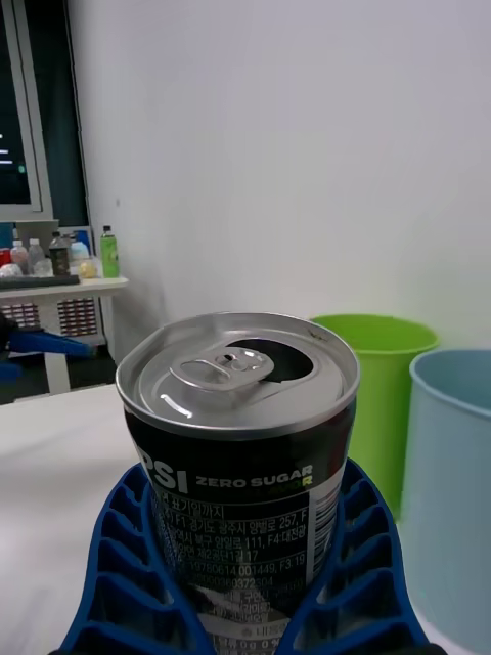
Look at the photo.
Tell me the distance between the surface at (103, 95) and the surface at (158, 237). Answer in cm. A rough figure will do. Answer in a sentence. The estimated distance from the surface at (158, 237) to the surface at (103, 95) is 118 cm.
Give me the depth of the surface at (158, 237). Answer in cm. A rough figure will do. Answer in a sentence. Seen from the camera, the surface at (158, 237) lies at a depth of 160 cm.
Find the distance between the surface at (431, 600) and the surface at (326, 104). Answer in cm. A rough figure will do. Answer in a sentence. The actual distance between the surface at (431, 600) and the surface at (326, 104) is close to 66 cm.
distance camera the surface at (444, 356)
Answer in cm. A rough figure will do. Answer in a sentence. The depth of the surface at (444, 356) is 41 cm.
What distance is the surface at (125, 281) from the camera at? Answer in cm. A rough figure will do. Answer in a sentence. In this image, the depth of the surface at (125, 281) is roughly 159 cm.
